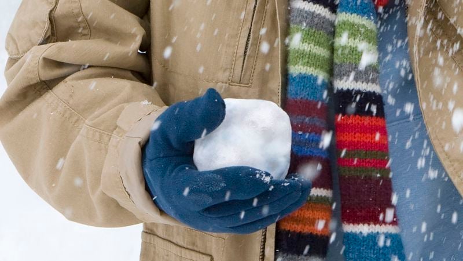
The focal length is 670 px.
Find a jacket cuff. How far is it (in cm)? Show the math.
Position in the image: (131, 164)
Opposite edges: (129, 104), (140, 220)
Size in pixels = √((140 − 129)² + (220 − 104)²) = 117 px
Actual size ≈ 12.3 cm
Distance from the camera = focal length × actual size ÷ size in pixels = 670 × 12.3 ÷ 117 = 70.4 cm
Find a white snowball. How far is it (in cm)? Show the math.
Position in the image: (247, 139)
Opposite edges: (194, 149), (290, 130)
Size in pixels = √((290 − 194)² + (149 − 130)²) = 98 px
Actual size ≈ 9.8 cm
Distance from the camera = focal length × actual size ÷ size in pixels = 670 × 9.8 ÷ 98 = 67.0 cm
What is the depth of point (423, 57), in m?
0.856
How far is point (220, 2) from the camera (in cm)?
83.6
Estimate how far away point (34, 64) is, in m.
0.800
